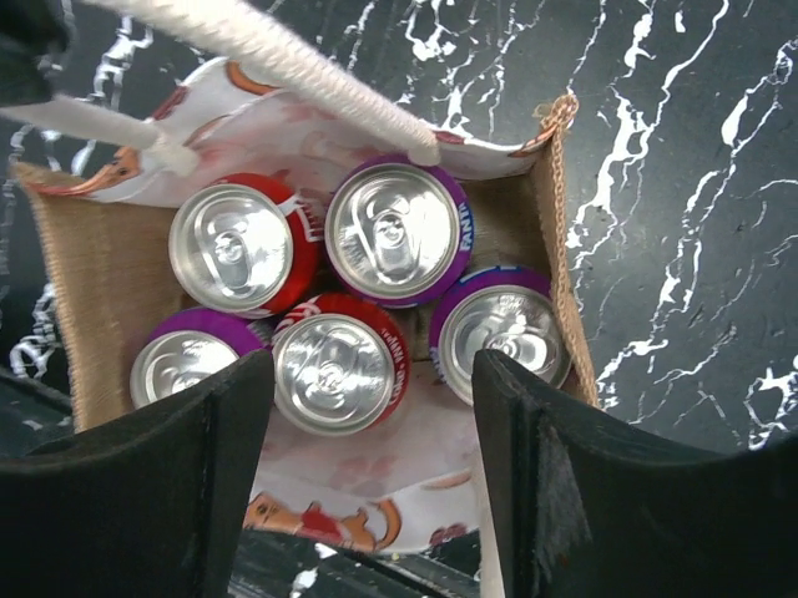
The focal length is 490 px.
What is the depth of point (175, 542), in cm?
8.1
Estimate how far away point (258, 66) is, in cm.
8.9
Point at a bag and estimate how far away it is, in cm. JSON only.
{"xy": [389, 488], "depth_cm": 20.6}
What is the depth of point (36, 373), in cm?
36.0
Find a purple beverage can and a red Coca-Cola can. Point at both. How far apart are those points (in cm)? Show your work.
Purple beverage can: pixel (400, 221), depth ≈ 19.3 cm
Red Coca-Cola can: pixel (342, 355), depth ≈ 20.8 cm
Gap across the image ≈ 6.0 cm
Depth gap = 20.8 - 19.3 = 1.5 cm
Total distance = √(gap across the image² + depth gap²) = √(6.0² + 1.5²) = 6.2 cm
